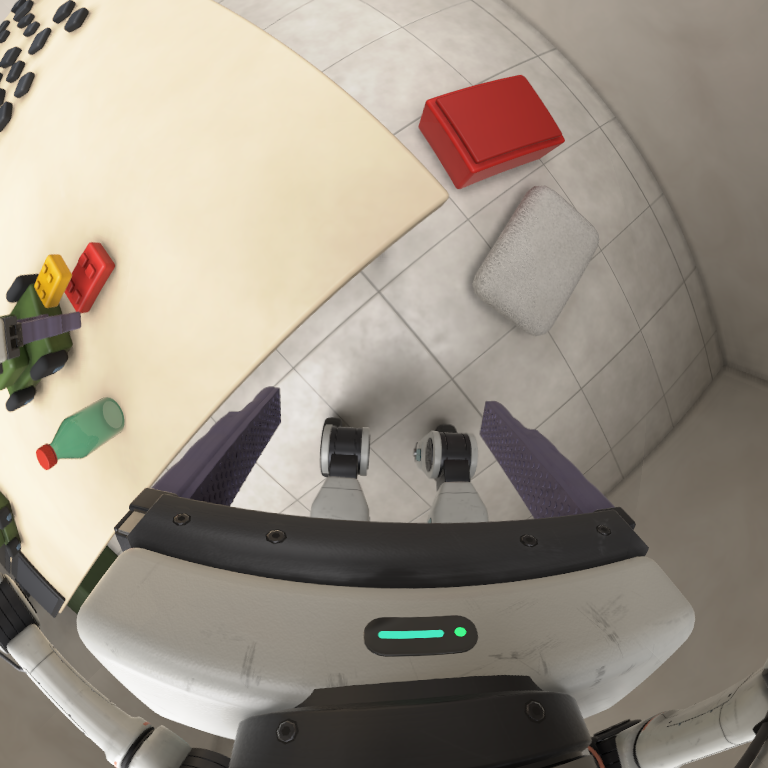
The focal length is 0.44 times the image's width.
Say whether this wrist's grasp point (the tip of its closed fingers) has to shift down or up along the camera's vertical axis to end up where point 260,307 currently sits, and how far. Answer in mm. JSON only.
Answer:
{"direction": "up", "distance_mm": 114}

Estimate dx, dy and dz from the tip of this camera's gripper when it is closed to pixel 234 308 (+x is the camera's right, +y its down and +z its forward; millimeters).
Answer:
(-191, -115, 187)

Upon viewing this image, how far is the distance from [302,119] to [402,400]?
0.975m

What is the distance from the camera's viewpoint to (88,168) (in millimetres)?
310

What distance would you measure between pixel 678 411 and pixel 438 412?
133.7 centimetres

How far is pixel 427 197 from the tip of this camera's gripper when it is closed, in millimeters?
295

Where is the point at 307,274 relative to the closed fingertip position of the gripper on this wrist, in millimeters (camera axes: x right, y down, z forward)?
(-93, -151, 179)

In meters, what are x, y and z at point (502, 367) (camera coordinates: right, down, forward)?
(0.434, -0.060, 1.175)

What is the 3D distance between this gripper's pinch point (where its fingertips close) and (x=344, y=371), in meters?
0.967

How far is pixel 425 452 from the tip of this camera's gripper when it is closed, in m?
0.689

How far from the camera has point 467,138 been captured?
2.450 ft

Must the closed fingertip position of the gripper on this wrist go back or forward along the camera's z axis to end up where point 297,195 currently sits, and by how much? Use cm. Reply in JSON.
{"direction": "forward", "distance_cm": 14.9}

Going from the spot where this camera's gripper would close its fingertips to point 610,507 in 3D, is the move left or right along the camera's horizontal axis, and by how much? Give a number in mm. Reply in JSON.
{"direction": "right", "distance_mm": 82}

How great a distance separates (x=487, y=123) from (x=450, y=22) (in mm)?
700

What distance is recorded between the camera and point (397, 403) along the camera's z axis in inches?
47.33

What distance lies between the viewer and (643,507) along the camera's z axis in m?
1.149

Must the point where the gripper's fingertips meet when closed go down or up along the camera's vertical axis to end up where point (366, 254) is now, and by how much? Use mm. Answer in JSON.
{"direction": "up", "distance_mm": 173}

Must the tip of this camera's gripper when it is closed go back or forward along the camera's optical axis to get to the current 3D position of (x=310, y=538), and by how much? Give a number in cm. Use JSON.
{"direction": "back", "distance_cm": 14.1}

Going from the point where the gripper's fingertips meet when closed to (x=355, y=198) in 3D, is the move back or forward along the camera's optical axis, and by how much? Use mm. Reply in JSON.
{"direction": "forward", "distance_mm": 153}

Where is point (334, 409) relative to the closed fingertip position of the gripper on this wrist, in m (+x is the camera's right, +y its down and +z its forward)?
(-0.179, 0.075, 0.995)
